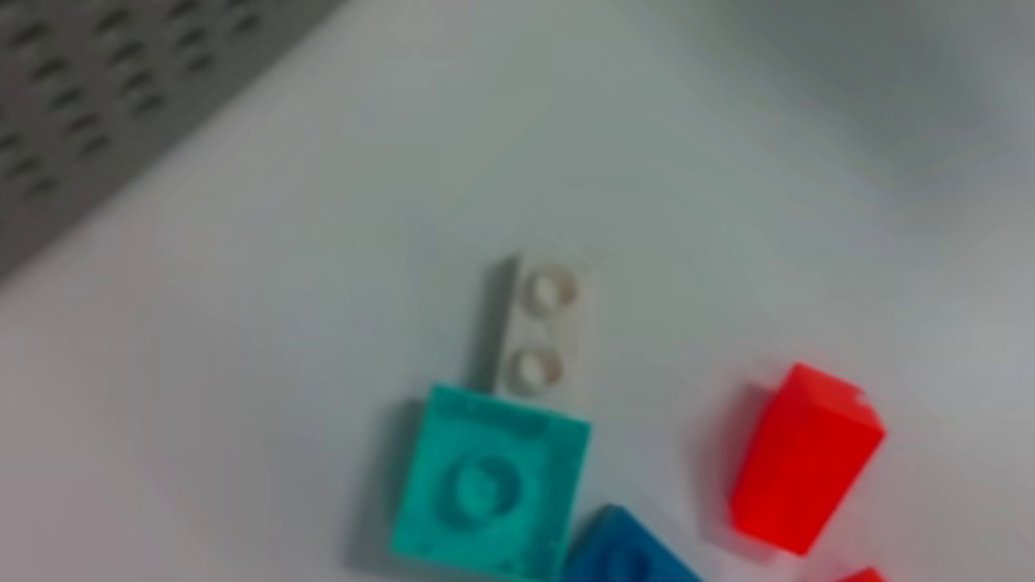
**To put the red sloped block at pixel (819, 436) where the white block at pixel (539, 371) is, should it go right or left in the photo?**
left

**What 3D move in camera directions (left/right, up/down, forward/back) takes the teal block at pixel (496, 470) to the position of the white block at pixel (539, 371)? A rough figure will do.**
right 8 mm, up 19 mm, forward 3 mm

**Quick check: is the white block at pixel (539, 371) less than 30 mm wide?**
yes

**Is the width of the red sloped block at pixel (819, 436) smaller than 40 mm?**
yes

**is the teal block at pixel (496, 470) less than 10 mm across**
no

